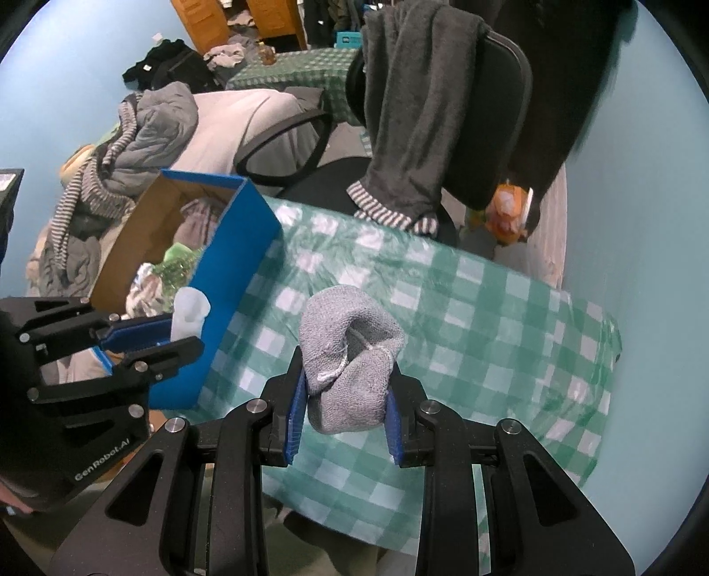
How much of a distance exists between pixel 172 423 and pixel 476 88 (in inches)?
21.96

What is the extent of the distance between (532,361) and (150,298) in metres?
0.53

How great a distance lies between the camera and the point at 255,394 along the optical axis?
319 mm

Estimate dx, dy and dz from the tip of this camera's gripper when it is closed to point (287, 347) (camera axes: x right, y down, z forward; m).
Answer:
(-0.071, 0.039, 0.205)

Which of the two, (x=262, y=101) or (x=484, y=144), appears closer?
(x=484, y=144)

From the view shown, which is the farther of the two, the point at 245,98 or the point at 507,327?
the point at 245,98

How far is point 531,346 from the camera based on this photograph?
276mm

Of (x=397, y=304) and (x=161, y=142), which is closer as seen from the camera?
(x=397, y=304)

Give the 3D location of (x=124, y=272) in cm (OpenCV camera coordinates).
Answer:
(-37.6, -2.5, 36.0)

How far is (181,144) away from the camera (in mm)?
958

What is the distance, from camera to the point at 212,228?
37.4cm

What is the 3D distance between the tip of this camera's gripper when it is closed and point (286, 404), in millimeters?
53

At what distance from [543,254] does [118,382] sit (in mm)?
832

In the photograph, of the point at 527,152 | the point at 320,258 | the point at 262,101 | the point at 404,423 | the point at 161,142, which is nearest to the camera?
the point at 404,423

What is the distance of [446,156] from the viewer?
1.541 feet

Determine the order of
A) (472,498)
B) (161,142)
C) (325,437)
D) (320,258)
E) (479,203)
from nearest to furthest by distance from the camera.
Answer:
(472,498), (325,437), (320,258), (479,203), (161,142)

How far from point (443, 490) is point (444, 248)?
33.1 centimetres

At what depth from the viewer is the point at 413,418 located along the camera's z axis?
0.07 m

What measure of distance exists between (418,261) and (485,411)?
206mm

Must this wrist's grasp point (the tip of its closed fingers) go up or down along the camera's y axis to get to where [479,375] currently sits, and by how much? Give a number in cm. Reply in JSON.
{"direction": "down", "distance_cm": 6.7}

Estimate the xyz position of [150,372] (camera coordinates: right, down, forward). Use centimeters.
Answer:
(-9.5, 4.2, 10.5)

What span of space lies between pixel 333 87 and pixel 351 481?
5.495 feet

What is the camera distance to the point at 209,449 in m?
0.06

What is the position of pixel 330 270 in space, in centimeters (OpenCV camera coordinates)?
(-1.6, -2.3, 36.0)

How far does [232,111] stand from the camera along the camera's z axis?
101.7cm

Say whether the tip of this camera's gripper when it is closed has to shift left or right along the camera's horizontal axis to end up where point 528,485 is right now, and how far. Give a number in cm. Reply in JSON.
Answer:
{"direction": "right", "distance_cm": 4.4}

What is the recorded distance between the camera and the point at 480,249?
0.41 meters
